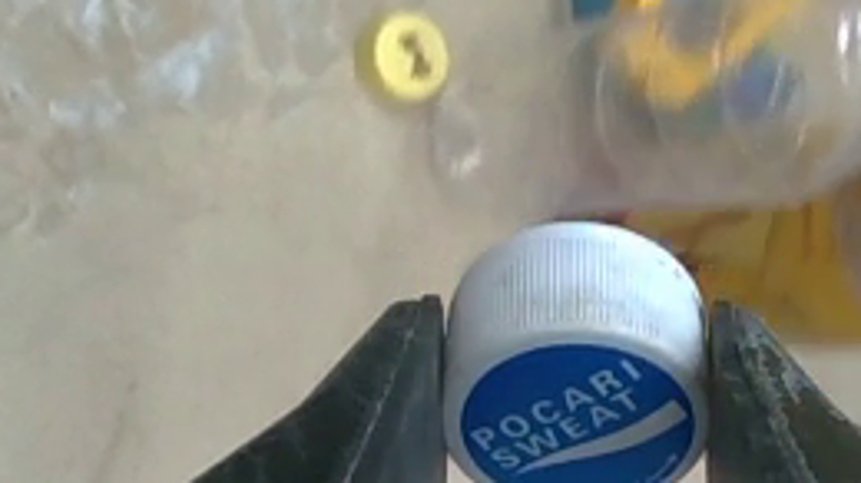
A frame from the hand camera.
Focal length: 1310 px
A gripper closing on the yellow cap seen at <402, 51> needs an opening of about twenty-nine millimetres.
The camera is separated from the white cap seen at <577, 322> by one hundred twenty-nine millimetres.
